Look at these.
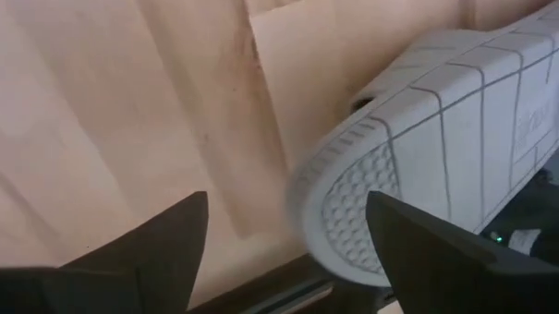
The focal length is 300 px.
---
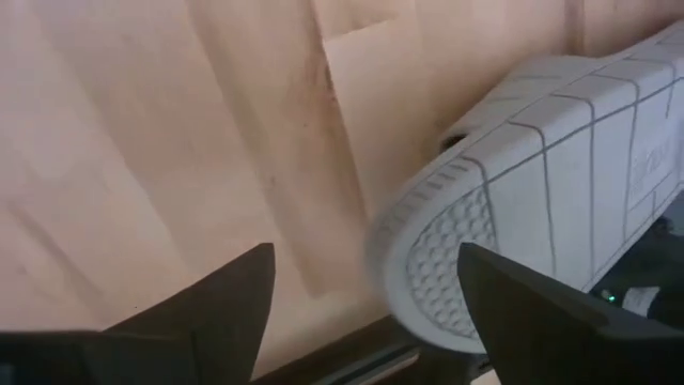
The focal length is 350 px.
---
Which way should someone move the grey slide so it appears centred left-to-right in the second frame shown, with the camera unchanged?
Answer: left
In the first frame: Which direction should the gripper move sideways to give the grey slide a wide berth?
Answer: left
